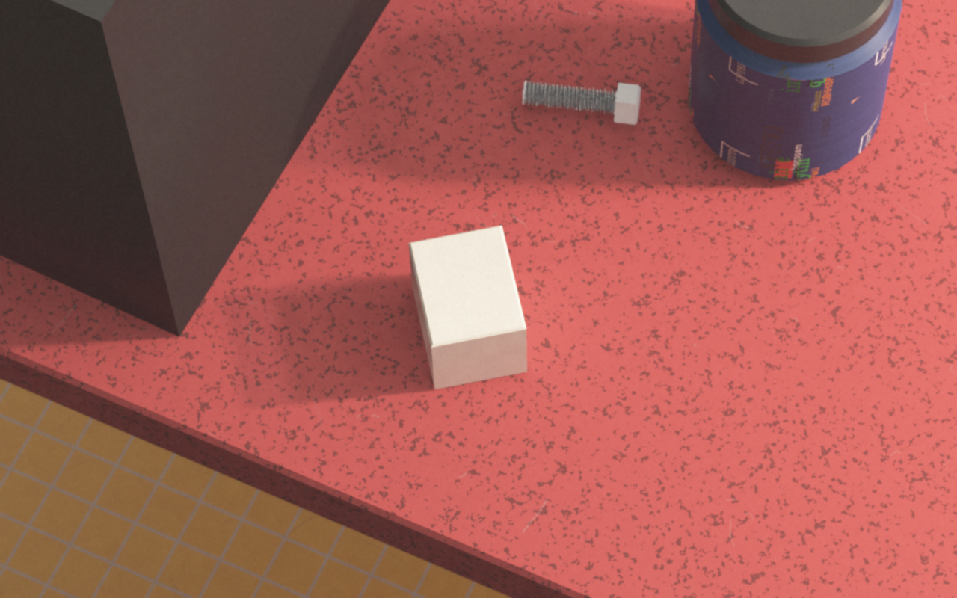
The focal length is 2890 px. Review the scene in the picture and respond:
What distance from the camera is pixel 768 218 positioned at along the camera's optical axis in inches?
44.82

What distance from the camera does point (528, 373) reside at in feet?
3.64

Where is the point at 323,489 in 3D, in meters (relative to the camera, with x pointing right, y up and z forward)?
(-0.058, -0.072, 1.089)

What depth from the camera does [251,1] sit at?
3.422ft

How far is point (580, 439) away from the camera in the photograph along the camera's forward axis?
3.593 ft

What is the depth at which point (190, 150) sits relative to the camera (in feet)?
3.44

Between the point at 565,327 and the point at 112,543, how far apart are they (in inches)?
32.22

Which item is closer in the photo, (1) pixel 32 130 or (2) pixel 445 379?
(1) pixel 32 130

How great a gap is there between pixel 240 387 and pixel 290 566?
0.77 metres

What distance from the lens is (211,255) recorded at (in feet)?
3.66

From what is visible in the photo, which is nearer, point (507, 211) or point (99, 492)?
point (507, 211)

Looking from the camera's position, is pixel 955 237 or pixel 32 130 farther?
pixel 955 237

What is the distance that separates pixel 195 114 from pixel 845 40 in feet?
0.79

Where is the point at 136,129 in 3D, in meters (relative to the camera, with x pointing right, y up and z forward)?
(-0.117, 0.058, 0.991)

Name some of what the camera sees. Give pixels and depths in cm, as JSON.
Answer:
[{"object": "bolt", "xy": [585, 99], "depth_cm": 115.4}]

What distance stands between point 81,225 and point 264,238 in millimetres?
91

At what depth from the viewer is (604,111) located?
1156 millimetres

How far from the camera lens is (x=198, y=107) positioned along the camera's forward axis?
1.04 m
